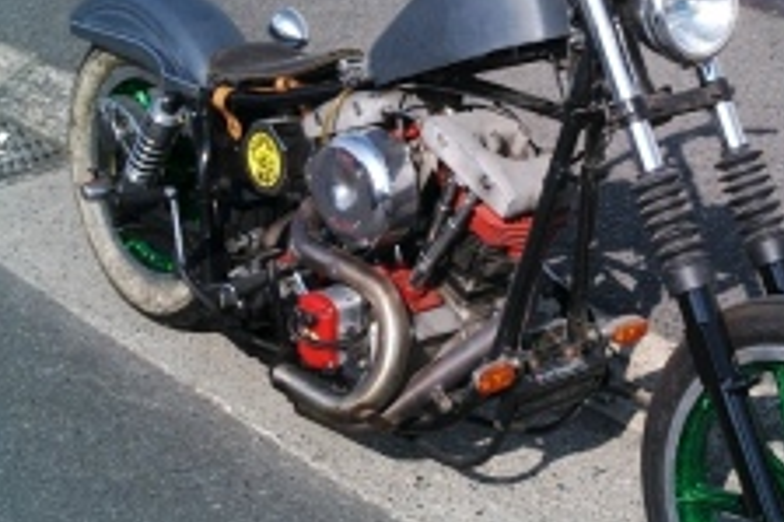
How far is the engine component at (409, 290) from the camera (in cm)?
273.2
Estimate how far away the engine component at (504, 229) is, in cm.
259.4
